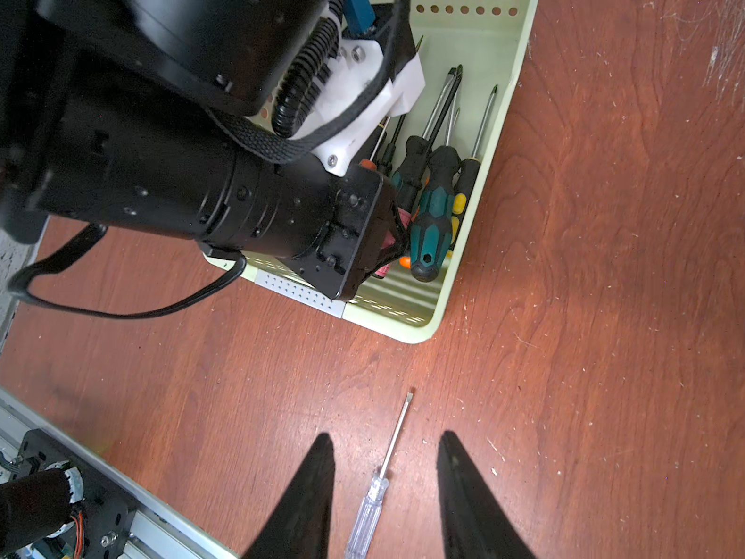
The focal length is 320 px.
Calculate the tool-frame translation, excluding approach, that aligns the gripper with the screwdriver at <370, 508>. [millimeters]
left: 19mm, down: 202mm
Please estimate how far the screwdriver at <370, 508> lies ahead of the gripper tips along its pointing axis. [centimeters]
9.6cm
